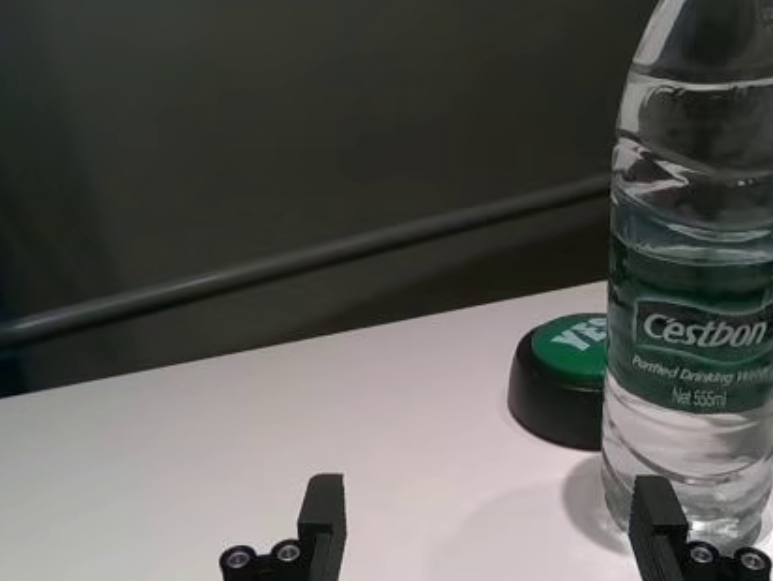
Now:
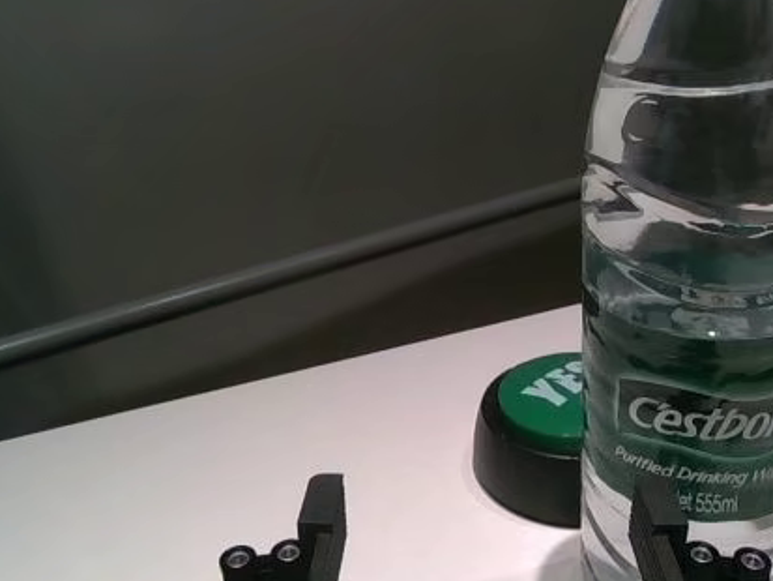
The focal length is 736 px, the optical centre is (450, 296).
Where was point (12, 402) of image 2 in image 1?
[64, 369]
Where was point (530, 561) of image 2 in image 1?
[557, 473]
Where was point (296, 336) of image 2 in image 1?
[325, 319]
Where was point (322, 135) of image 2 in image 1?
[358, 132]
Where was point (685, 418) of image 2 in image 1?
[687, 329]
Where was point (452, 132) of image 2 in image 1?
[477, 132]
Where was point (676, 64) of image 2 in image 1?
[685, 65]
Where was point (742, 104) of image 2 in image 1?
[732, 95]
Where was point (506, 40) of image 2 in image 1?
[530, 48]
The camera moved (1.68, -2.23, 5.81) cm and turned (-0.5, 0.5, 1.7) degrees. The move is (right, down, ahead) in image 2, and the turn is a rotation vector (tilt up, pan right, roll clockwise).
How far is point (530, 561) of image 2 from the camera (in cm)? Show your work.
In image 1: (557, 473)
Lens distortion: small
Corrected for the turn = (557, 473) rotated by (0.5, -0.5, -1.7) degrees = (555, 463)
Parallax in y = 463 - 561 = -98 px
Pixels from centre = 463 - 296 = 167 px
Depth = (focal length * move down - pixels from centre * move ahead) / parallax = (736 * (-2.23) - 167 * 5.81) / (-98) = (-1641.28 - 970.27) / (-98) = -2611.55 / (-98) = 26.6 cm
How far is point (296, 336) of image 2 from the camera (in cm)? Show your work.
In image 1: (325, 319)
Lens distortion: small
Corrected for the turn = (325, 319) rotated by (0.5, -0.5, -1.7) degrees = (319, 316)
Parallax in x = 319 - 296 = 23 px
Pixels from centre = 319 - 450 = -131 px
Depth = (focal length * move right - pixels from centre * move ahead) / parallax = (736 * 1.68 - (-131) * 5.81) / 23 = (1236.48 - (-761.11)) / 23 = 1997.59 / 23 = 86.9 cm
